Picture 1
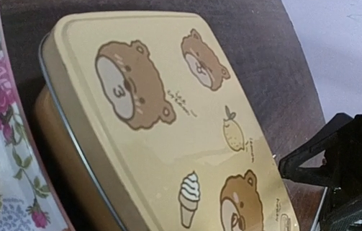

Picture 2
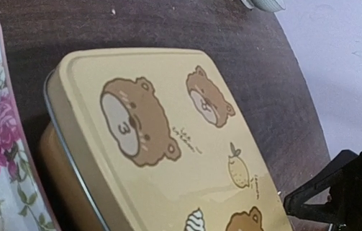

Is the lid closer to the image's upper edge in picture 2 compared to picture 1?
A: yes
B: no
B: no
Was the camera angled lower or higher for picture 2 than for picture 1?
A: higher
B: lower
A: higher
